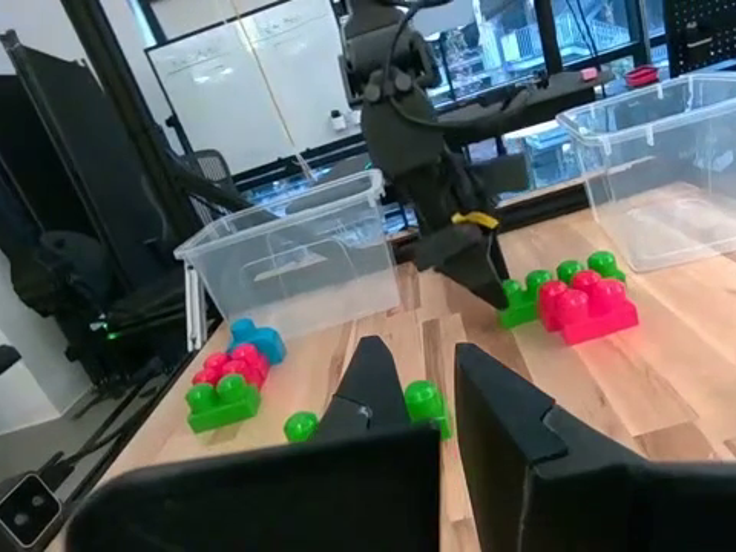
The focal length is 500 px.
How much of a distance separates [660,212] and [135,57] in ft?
11.88

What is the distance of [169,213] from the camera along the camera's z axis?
0.76m

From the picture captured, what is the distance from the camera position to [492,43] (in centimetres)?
293.5

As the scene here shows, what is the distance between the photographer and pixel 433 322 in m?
0.55

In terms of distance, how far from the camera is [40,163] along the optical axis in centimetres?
281.0

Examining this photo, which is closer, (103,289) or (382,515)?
(382,515)

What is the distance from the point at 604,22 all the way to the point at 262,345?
3.79 metres

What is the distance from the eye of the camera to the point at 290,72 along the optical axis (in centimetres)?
319.8

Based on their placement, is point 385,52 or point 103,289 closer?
point 385,52

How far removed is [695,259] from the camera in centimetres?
46.8

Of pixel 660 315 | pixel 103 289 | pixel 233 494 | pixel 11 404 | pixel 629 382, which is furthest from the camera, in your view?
pixel 11 404

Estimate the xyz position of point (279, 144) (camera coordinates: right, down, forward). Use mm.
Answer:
(-574, -869, 3364)

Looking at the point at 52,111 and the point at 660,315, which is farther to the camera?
the point at 52,111

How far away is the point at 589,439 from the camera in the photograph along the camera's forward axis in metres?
0.07

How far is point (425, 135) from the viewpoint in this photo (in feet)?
1.22

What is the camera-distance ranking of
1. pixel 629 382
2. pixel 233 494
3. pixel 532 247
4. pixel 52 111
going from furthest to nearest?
pixel 52 111 > pixel 532 247 > pixel 629 382 > pixel 233 494

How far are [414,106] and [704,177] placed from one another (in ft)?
0.93

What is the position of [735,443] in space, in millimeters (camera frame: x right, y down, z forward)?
(213, 98, 267)

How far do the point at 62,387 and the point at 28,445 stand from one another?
1.164 feet

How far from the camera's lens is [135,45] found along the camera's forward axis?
335.1 cm

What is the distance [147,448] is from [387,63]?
42.5cm

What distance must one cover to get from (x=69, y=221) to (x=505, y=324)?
297.7 centimetres

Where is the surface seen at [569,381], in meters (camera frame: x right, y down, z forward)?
(0.157, 0.082, 0.373)
